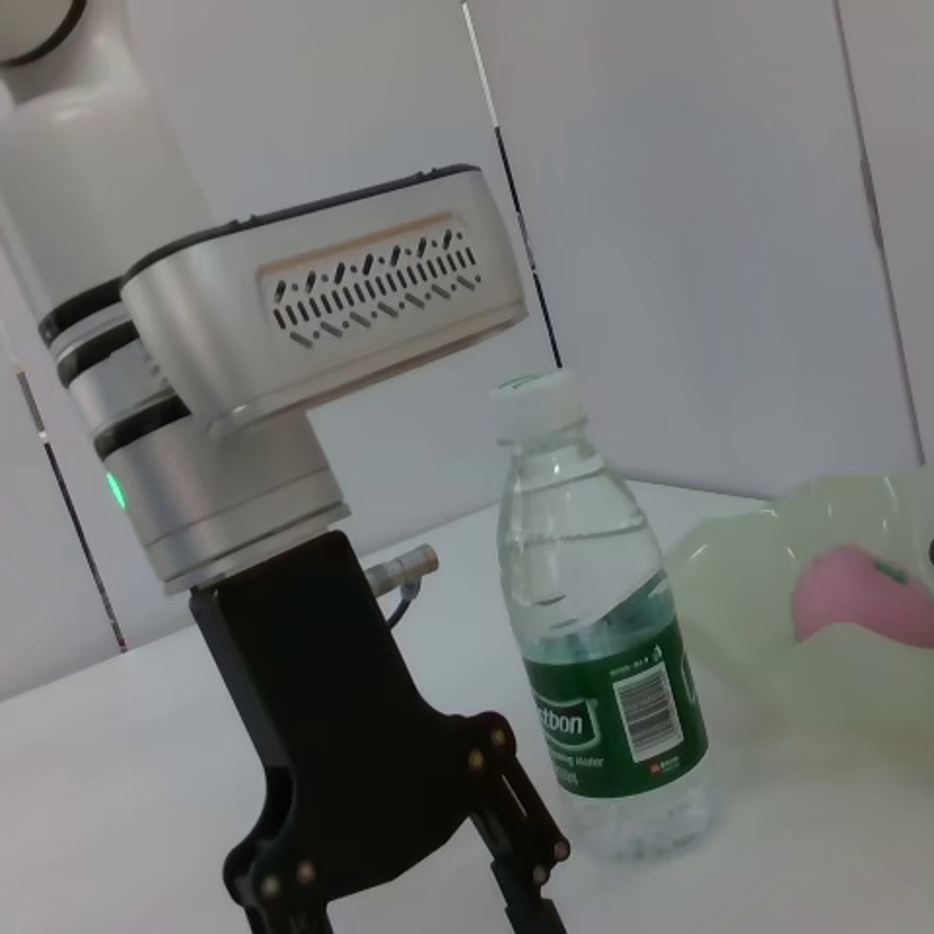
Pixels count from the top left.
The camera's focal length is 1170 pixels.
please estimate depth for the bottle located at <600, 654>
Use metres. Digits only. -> 0.414
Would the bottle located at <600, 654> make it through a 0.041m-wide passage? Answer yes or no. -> no
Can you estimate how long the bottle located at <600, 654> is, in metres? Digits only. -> 0.179
